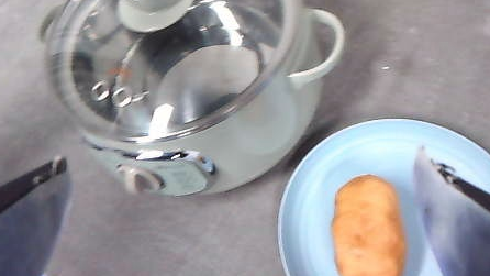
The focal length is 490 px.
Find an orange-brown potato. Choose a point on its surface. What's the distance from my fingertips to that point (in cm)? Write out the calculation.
Where the fingertips would meet: pixel (245, 171), depth ≈ 13.4 cm
Orange-brown potato: pixel (367, 228), depth ≈ 38.4 cm
Forward = object depth − fingertip depth = 38.4 − 13.4 = 25.0 cm
Right of the fingertips ≈ 9.4 cm
Down from the fingertips ≈ 9.2 cm
Straight-line distance = √(forward² + right² + down²) = √(25.0² + 9.4² + 9.2²) = 28.2 cm
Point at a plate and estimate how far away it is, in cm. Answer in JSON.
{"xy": [380, 147], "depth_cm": 46.3}
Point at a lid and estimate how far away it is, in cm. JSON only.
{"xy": [197, 59], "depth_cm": 56.1}
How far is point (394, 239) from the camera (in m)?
0.378
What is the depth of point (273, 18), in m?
0.490
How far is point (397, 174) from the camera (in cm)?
45.2
